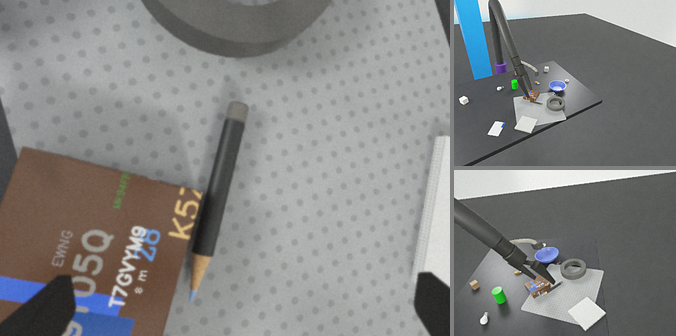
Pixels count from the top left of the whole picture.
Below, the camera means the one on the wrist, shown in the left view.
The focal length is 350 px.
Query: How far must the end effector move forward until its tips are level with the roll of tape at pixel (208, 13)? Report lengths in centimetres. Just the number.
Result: 8.0
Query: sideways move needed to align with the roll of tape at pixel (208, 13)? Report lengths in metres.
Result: left by 0.017
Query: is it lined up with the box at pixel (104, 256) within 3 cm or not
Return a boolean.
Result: False
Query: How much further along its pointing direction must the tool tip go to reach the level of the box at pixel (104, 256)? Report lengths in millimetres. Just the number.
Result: 28
